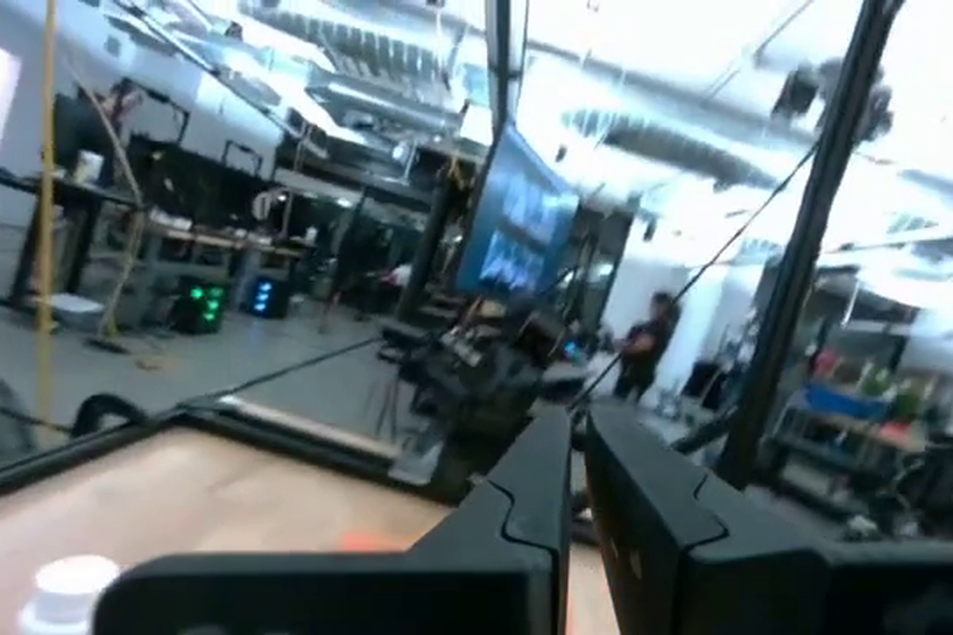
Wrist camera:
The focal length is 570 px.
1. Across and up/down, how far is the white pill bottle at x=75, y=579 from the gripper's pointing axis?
251mm to the left, then 179mm down
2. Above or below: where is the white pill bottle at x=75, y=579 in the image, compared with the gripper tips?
below
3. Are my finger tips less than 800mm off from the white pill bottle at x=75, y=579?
yep
